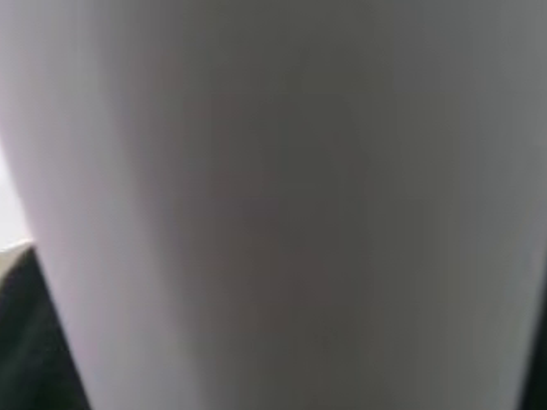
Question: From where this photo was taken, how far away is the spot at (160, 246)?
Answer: Maybe 5.7 centimeters.

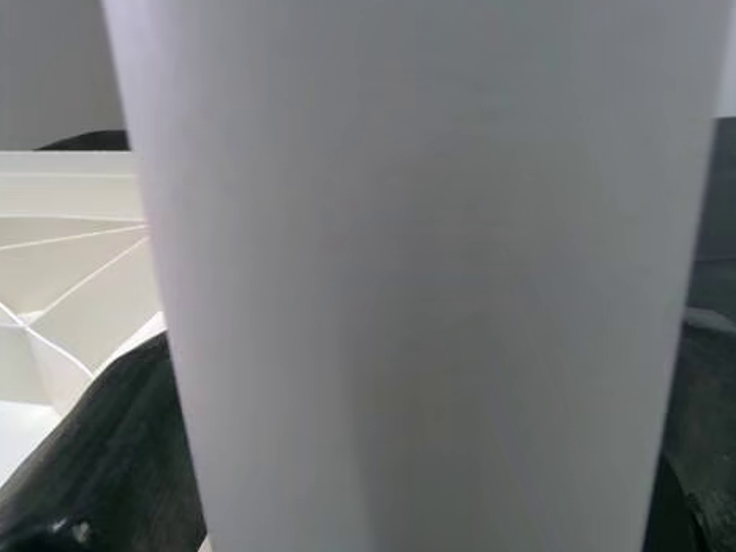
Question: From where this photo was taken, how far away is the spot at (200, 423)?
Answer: Maybe 6.3 centimeters.

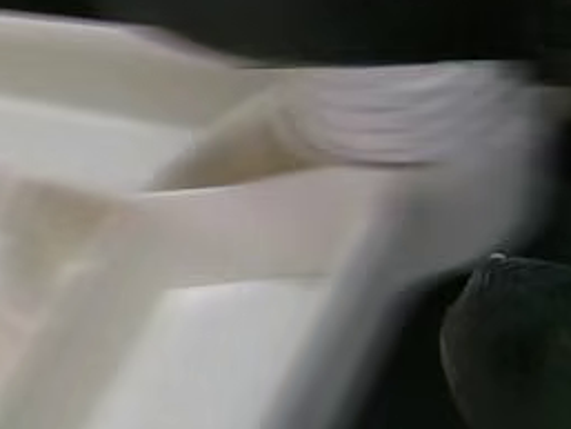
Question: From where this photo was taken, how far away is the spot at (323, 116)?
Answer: Maybe 17.2 centimeters.

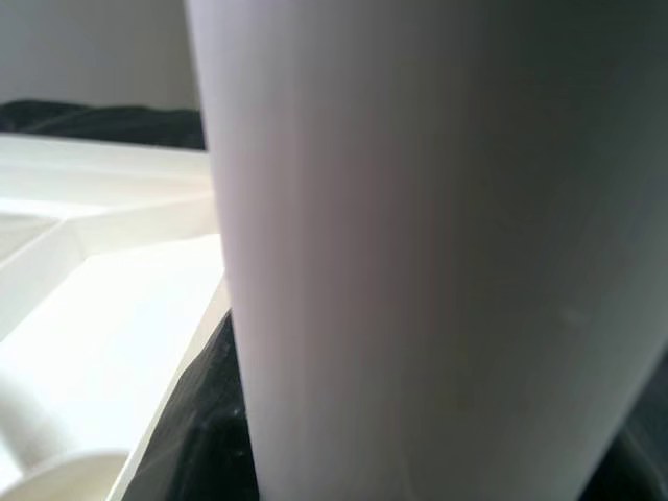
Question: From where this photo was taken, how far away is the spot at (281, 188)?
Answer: Maybe 4.9 centimeters.

